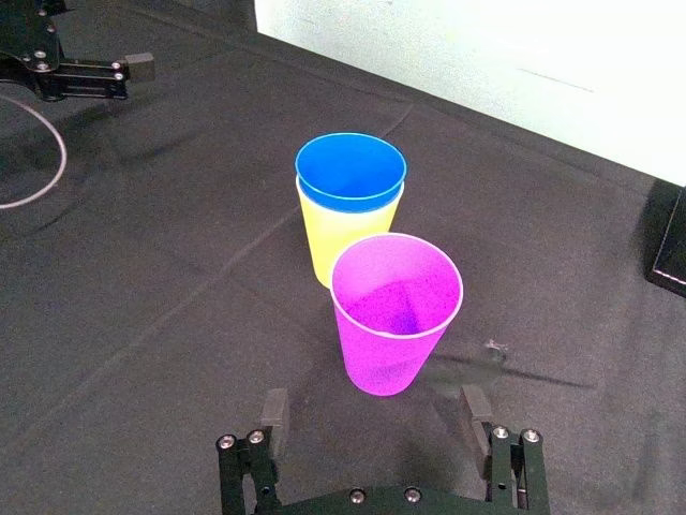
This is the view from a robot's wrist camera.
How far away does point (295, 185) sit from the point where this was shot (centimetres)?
37.4 cm
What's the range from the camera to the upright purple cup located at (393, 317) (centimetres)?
26.4 cm
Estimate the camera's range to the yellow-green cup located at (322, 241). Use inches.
10.2 in
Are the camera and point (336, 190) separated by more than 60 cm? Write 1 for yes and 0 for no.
0
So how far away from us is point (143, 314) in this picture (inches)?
10.9 in
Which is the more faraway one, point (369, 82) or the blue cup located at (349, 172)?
point (369, 82)
